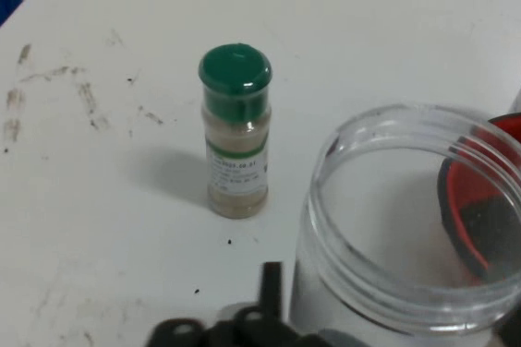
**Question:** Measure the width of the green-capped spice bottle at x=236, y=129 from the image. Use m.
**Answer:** 0.034 meters

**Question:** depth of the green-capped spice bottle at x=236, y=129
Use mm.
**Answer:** 291 millimeters

